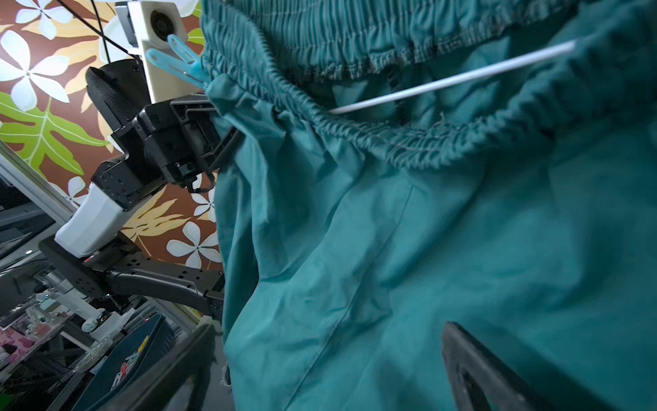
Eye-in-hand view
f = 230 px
1. the light blue clothespin less than 94 millimeters from the end effector fingertips
(yes/no)
No
